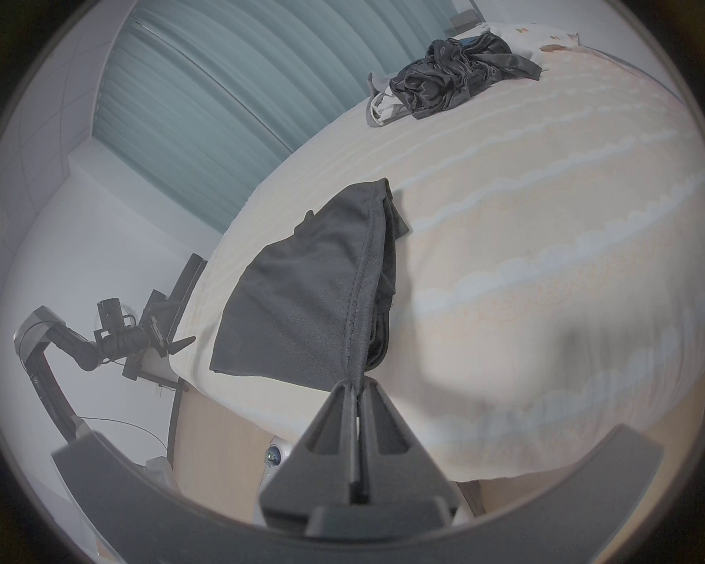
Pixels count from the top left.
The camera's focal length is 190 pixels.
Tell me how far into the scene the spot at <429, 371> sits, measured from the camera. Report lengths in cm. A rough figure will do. 10 centimeters
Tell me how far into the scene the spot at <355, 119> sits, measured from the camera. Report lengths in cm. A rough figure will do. 61 centimeters
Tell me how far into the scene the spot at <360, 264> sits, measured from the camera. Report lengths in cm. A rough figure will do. 15 centimeters
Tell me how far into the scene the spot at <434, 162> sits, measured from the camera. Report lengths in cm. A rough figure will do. 19 centimeters
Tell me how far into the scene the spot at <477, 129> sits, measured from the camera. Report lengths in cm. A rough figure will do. 17 centimeters
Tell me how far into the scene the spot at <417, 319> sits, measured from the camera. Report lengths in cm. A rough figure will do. 12 centimeters
